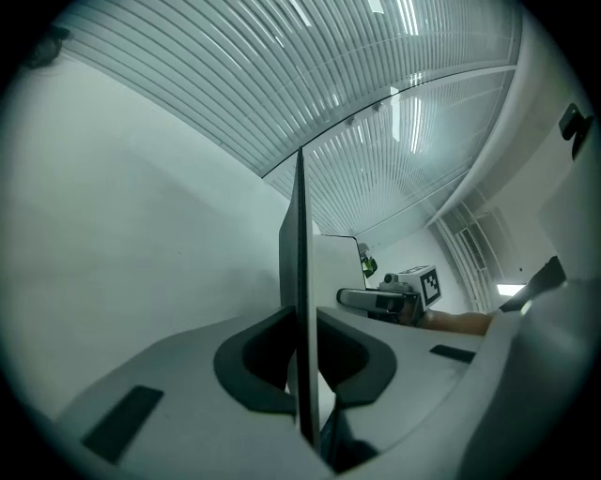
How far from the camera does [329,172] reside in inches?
21.57

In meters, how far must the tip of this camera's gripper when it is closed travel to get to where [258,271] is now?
0.15

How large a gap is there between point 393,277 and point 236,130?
1.573ft

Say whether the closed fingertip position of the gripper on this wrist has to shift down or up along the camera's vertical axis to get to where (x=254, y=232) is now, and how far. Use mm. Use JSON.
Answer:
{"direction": "up", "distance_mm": 67}

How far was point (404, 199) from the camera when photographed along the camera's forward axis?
1.12 metres

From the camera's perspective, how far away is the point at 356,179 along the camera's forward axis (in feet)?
2.16

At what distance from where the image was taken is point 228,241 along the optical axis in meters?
0.21

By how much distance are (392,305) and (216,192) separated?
0.35m

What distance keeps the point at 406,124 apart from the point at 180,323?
2.822 ft

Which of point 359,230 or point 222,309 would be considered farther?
point 359,230

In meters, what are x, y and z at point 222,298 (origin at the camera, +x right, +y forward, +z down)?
(-0.098, 0.156, 0.073)

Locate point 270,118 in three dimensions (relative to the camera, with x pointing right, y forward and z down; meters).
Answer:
(-0.075, 0.287, -0.305)

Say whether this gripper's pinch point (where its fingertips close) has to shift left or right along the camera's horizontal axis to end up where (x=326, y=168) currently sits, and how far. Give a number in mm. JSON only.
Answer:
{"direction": "right", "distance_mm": 94}

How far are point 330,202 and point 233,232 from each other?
2.113 ft

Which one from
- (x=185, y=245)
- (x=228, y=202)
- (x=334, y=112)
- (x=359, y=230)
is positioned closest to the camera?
(x=185, y=245)

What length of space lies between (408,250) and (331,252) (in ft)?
13.55

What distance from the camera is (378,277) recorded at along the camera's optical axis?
3.39 metres

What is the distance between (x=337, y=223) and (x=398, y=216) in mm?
1051

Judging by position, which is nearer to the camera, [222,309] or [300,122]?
[222,309]

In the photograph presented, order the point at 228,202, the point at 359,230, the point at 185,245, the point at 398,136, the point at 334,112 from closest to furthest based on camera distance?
the point at 185,245, the point at 228,202, the point at 334,112, the point at 398,136, the point at 359,230

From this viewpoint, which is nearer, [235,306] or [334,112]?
[235,306]

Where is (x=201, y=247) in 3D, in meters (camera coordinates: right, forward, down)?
(-0.128, 0.161, 0.010)

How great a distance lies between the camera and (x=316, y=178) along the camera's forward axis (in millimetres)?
563

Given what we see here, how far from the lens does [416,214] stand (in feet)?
5.82

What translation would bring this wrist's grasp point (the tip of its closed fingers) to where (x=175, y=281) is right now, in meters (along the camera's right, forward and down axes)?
(-0.139, 0.006, -0.010)

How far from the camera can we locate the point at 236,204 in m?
0.26

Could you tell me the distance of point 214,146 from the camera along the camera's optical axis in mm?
264
